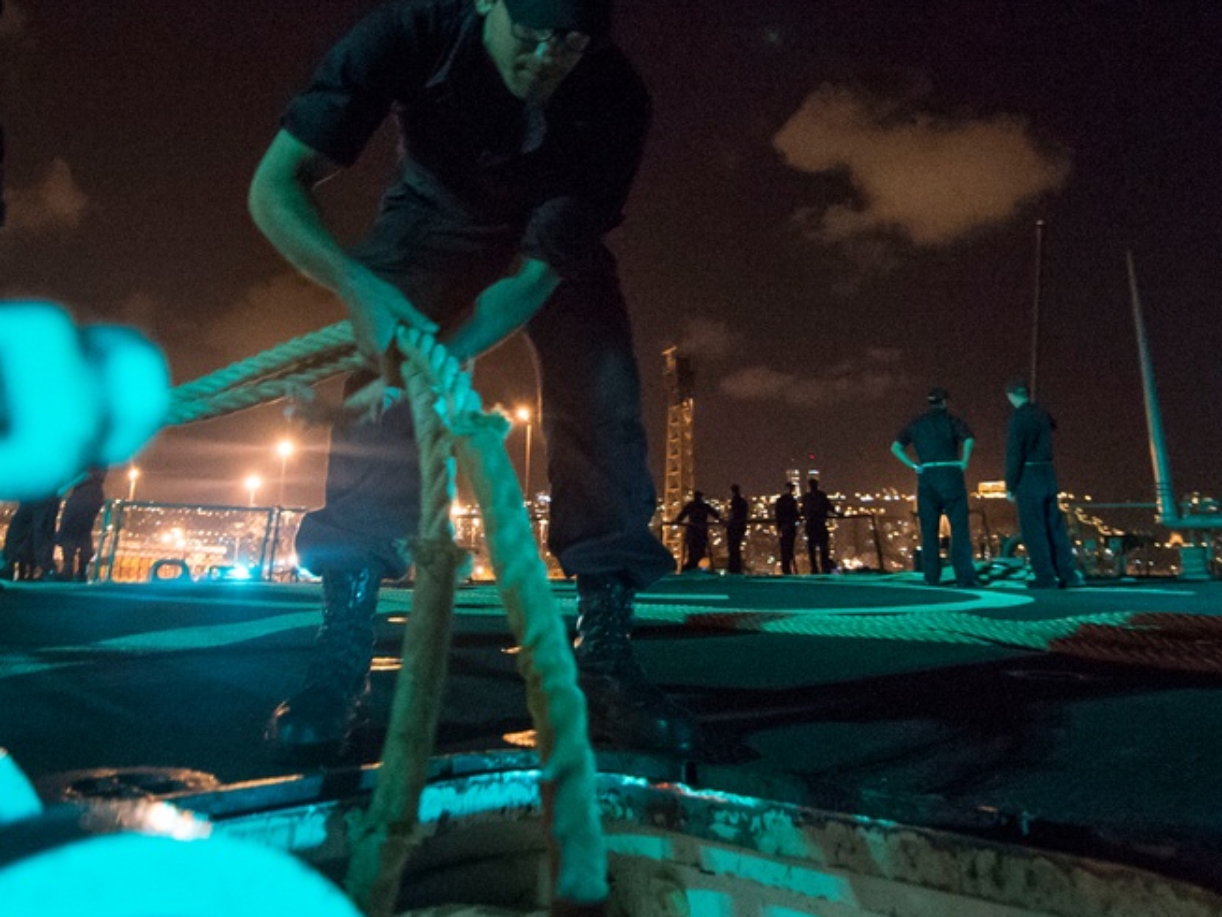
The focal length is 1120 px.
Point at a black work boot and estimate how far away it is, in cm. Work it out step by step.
Position in the image: (622, 674)
Edges: (581, 577), (654, 749)
Size in pixels = √((654 − 581)² + (749 − 577)²) = 187 px
Actual size ≈ 30.1 cm
Distance = focal length × actual size ÷ size in pixels = 1120 × 30.1 ÷ 187 = 180.3 cm
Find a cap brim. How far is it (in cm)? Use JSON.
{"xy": [556, 2], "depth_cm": 161.1}
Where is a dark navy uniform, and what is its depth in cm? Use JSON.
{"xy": [474, 244], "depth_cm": 197.6}
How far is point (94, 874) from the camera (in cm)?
65.3
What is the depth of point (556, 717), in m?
1.012
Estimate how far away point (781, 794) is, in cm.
140.0
